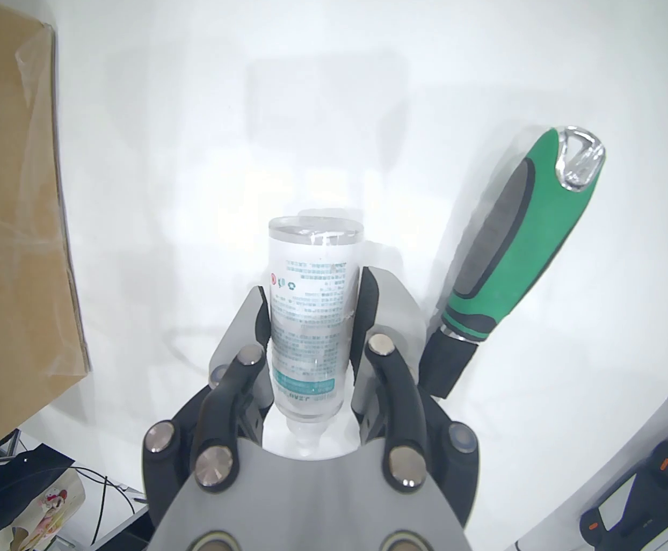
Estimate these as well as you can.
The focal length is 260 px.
Depth estimate for pixel column 118, row 132, please.
A) 19 cm
B) 12 cm
B
Pixel column 303, row 101 is how far from the camera?
A) 19 cm
B) 11 cm
B
How far would I have to move to get from pixel column 74, row 483 to pixel column 322, row 172 in a straight line?
A) 299 cm
B) 506 cm
C) 177 cm
D) 105 cm
C
i need the depth for pixel column 322, row 172
A) 3 cm
B) 6 cm
C) 1 cm
D) 12 cm
D
